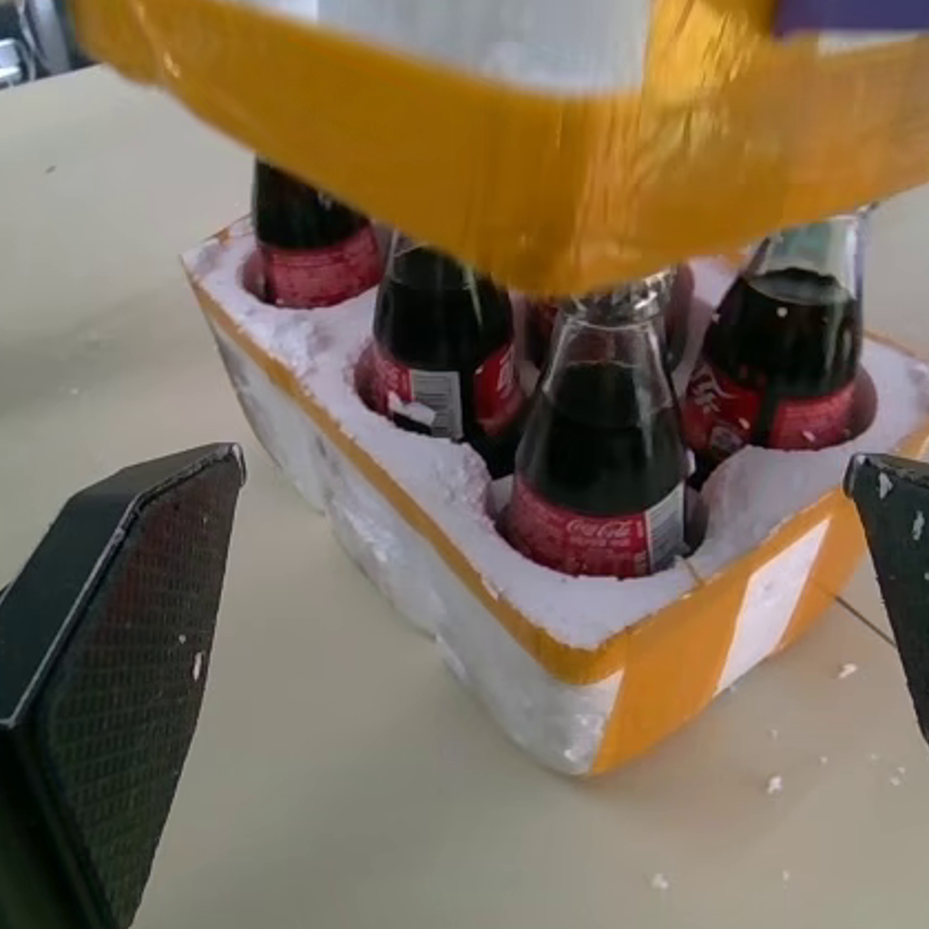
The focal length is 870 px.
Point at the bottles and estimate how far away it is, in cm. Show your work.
Location: (604, 456)
Edges: (522, 436), (680, 421)
Size in the image = √((680 - 522)² + (436 - 421)²) = 159 px
Actual size ≈ 4.3 cm
Distance from the camera = focal length × actual size / size in the image = 870 × 4.3 / 159 = 23.5 cm
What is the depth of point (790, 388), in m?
0.265
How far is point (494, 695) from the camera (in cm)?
28.8
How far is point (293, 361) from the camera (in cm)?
31.9
